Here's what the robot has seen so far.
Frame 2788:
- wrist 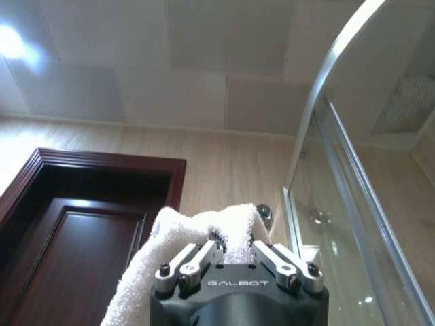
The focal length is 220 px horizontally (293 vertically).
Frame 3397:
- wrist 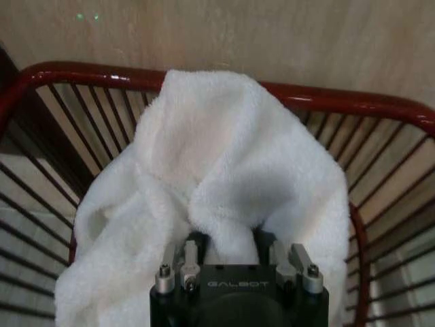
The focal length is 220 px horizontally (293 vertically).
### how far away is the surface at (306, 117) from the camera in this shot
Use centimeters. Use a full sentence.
The distance between the lens and the surface at (306, 117) is 22.7 cm.

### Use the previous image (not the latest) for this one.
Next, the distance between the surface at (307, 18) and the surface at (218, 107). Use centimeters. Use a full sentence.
The Euclidean distance from the surface at (307, 18) to the surface at (218, 107) measures 55.6 cm.

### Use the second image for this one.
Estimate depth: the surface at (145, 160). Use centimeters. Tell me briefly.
The depth of the surface at (145, 160) is 19.0 cm.

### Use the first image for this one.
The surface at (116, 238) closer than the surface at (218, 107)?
yes

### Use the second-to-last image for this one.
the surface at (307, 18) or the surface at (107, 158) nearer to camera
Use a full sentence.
Comparing the surface at (307, 18) and the surface at (107, 158), the smaller distance from the camera belongs to the surface at (307, 18).

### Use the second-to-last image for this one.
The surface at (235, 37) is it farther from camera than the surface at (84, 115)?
no

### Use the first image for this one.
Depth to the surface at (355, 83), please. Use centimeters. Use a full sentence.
In camera coordinates, the surface at (355, 83) has a depth of 106.2 cm.

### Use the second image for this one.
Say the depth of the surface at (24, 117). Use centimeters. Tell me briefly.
The depth at the surface at (24, 117) is 22.9 cm.

